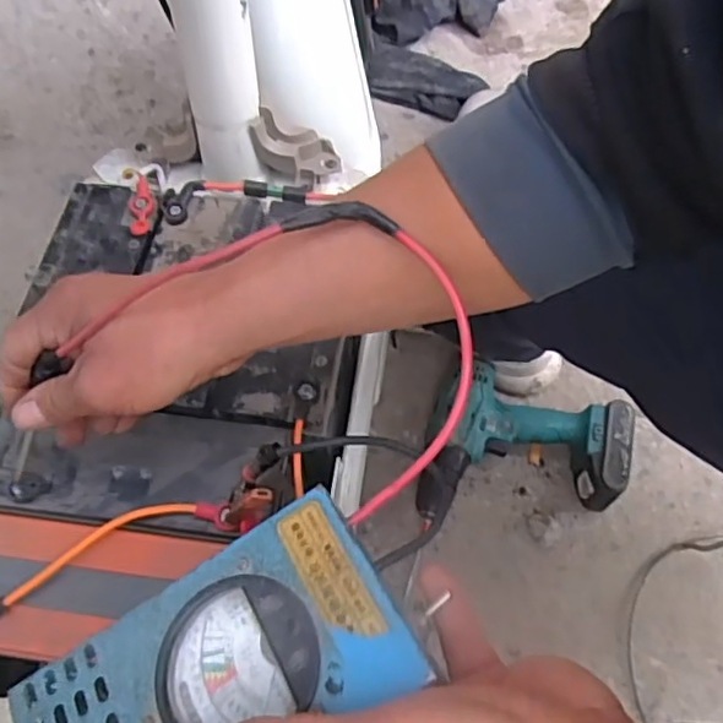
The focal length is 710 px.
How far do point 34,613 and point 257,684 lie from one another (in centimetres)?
18.2

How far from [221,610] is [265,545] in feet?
0.104

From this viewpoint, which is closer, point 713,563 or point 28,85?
point 713,563

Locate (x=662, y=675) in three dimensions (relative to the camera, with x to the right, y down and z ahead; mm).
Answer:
(287, 300, 673)

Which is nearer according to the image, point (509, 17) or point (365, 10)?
point (365, 10)

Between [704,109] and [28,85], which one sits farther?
[28,85]

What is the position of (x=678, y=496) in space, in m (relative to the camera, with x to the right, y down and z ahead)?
(0.342, 0.146, 0.763)

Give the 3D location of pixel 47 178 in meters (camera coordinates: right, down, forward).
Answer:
(-0.392, -0.229, 0.881)

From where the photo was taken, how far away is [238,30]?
46.7 cm

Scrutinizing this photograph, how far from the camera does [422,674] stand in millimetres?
260

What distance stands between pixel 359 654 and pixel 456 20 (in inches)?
40.12

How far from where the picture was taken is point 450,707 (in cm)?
23.7

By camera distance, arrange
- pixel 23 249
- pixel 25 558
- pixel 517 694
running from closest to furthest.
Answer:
pixel 517 694
pixel 25 558
pixel 23 249

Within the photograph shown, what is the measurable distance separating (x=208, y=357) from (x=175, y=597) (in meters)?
0.116

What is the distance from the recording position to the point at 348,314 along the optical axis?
0.343 metres

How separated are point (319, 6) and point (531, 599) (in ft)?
1.938

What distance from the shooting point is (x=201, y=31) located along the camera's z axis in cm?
47.0

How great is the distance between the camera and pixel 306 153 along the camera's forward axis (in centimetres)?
54.4

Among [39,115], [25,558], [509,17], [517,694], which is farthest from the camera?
[509,17]

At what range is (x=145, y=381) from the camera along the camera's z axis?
0.350 meters

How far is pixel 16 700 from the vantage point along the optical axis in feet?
0.949

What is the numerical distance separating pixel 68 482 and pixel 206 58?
0.962ft

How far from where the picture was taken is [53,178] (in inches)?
34.67
